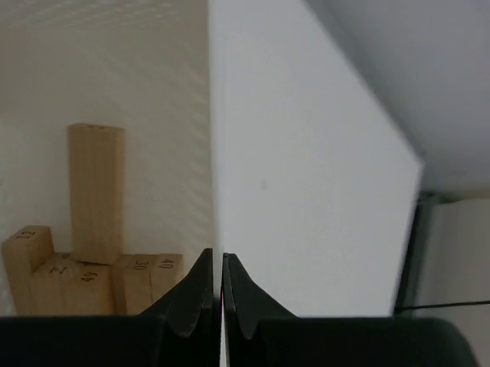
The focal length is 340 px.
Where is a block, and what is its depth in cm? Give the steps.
Position in the image: (96, 147)
Edges: (96, 125), (96, 262)
Size in the image = 262 − 125 = 137 px
Actual size ≈ 8.5 cm
Distance = focal length × actual size / size in the image = 340 × 8.5 / 137 = 21.1 cm
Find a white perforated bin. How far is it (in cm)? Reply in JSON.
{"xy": [33, 67], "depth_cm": 20.0}
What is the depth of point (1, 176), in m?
0.211
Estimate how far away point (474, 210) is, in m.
0.716
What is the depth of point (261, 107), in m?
0.404
